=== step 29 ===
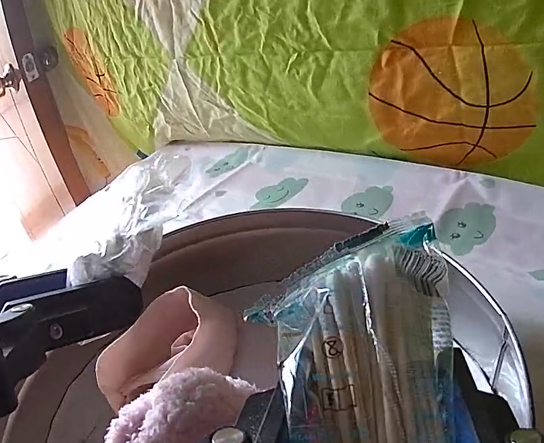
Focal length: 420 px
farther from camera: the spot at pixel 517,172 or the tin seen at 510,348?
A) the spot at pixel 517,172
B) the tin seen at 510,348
A
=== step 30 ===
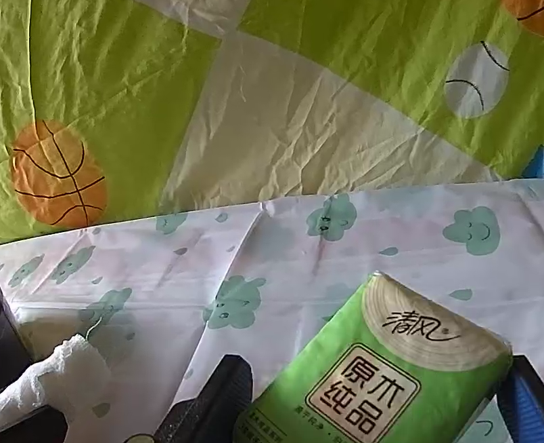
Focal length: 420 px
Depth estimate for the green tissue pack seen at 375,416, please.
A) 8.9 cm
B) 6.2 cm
A
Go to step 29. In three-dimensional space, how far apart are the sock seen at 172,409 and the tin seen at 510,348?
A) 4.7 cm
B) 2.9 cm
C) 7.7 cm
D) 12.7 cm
D
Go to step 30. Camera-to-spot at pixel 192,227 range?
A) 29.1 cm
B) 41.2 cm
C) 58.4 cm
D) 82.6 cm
B
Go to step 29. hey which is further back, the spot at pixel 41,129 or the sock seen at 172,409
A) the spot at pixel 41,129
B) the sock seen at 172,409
A
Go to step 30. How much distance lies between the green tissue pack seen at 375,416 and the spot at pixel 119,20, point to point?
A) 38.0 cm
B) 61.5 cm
A
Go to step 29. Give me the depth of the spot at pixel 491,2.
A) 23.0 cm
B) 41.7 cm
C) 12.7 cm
A
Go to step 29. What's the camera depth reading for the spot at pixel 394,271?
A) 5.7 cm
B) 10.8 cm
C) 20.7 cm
B
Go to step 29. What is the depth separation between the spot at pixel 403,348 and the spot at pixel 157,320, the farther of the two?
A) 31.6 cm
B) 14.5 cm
B
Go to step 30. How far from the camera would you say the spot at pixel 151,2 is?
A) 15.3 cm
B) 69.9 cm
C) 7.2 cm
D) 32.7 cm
D
